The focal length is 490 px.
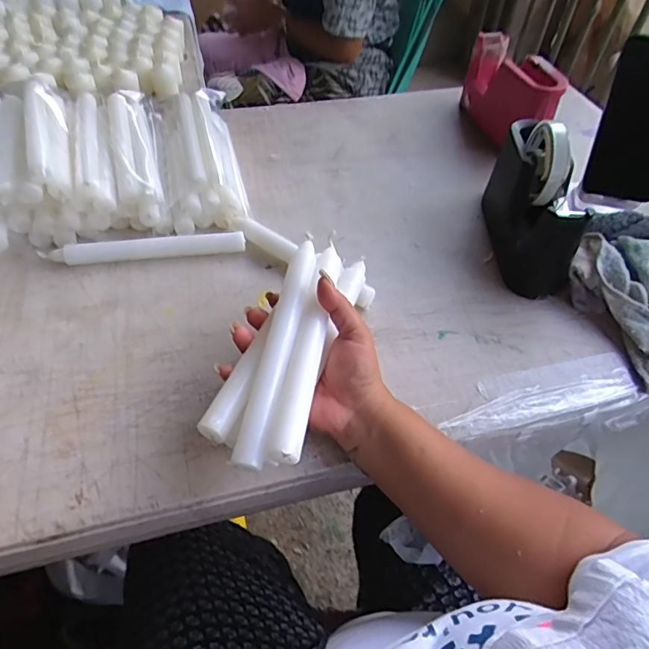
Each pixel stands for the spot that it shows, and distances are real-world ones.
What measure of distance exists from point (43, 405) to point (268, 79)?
0.980 meters

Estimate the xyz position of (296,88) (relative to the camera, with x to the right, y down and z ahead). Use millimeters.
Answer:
(-67, -566, 1176)

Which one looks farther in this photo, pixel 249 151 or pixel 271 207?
pixel 249 151

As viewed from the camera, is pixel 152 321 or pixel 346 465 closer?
pixel 346 465

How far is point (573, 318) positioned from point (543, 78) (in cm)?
34.7

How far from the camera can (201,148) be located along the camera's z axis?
0.574 m

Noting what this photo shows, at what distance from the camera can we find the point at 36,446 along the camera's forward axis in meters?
0.392

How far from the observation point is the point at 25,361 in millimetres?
441

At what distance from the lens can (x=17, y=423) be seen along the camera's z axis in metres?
0.403

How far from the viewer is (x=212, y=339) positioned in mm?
463

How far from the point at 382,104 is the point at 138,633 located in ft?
2.450

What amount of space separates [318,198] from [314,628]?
476 mm

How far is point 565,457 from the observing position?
2.382 ft

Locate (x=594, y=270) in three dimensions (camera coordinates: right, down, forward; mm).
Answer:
(274, -55, 497)

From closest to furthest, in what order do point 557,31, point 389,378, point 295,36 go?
point 389,378, point 295,36, point 557,31

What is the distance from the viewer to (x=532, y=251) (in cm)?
49.3

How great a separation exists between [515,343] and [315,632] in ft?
1.107

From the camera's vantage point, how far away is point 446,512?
34.8 cm

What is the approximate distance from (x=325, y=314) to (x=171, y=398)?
0.505 feet

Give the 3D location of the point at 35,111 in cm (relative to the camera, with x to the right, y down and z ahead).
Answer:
(-32.5, -23.9, 55.1)

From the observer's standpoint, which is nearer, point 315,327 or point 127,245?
point 315,327

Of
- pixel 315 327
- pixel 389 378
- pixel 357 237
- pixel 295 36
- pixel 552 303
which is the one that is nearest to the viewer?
pixel 315 327

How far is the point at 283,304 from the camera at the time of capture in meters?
0.398
